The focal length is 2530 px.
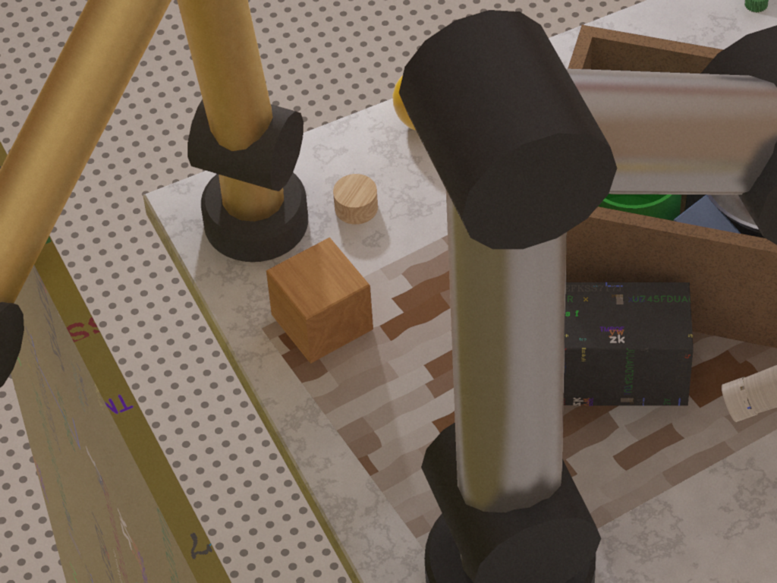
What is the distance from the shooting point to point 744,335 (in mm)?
2040

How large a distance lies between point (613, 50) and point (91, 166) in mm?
1066

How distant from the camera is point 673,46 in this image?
2.084 metres

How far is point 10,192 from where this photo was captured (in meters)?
1.775

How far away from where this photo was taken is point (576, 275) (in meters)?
2.040

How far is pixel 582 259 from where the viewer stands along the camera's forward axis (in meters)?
2.021

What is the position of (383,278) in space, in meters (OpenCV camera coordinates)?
(-0.004, -0.011, 2.100)

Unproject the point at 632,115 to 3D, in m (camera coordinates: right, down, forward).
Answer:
(0.146, -0.106, 1.517)

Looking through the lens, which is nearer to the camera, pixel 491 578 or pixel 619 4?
pixel 491 578

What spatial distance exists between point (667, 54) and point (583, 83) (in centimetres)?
59.0

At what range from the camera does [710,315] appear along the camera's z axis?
2031 millimetres

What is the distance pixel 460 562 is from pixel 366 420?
0.574 feet

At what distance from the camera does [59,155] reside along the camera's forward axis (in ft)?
5.819

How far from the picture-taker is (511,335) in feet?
5.296

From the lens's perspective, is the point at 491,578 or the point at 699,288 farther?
the point at 699,288

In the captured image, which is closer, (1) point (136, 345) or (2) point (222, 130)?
(2) point (222, 130)

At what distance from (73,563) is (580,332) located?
2.218 feet
